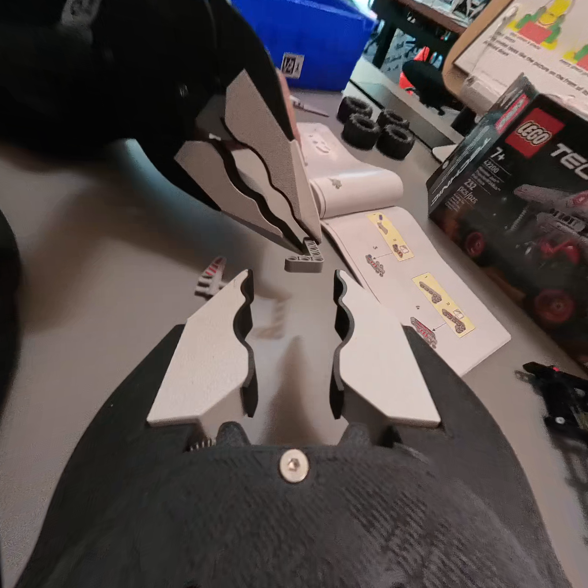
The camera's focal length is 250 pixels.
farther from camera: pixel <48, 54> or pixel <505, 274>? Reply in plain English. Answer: Looks like pixel <505, 274>.
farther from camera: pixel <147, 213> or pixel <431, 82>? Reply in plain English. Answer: Looks like pixel <431, 82>.
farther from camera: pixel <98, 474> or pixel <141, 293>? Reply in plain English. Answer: Looks like pixel <141, 293>.
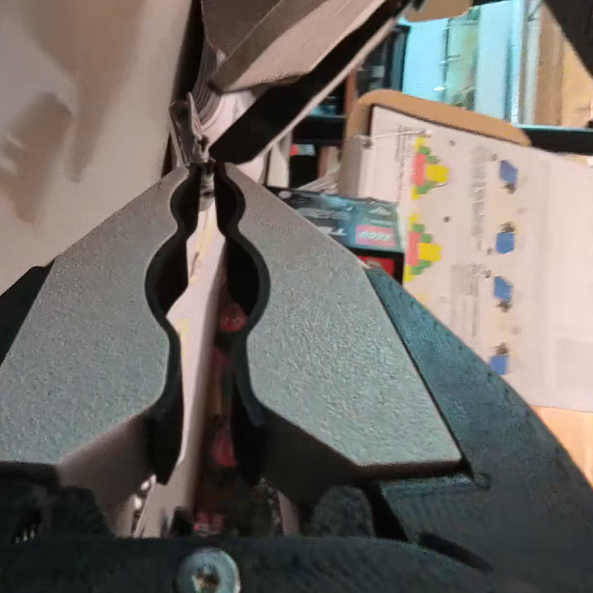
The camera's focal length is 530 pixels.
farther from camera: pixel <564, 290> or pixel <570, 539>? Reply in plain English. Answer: Looks like pixel <564, 290>.
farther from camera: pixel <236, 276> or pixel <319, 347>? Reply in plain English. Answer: Looks like pixel <236, 276>.
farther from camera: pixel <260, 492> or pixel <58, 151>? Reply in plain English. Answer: Looks like pixel <260, 492>.
